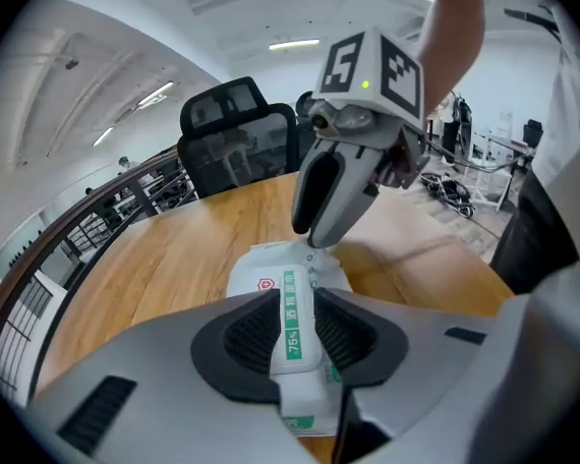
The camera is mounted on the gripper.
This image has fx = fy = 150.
| distance from camera to the black office chair at (232, 133) | 51.9 centimeters. |
| pixel (316, 141) depth | 16.1 centimeters. |
| Euclidean pixel (253, 93)–the black office chair at (232, 133) | 17.8 centimeters. |
| pixel (424, 296) observed depth | 12.9 centimeters. |
| pixel (341, 154) z-depth | 12.4 centimeters. |
| shallower of pixel (299, 347) and pixel (237, 267) | Pixel (299, 347). |
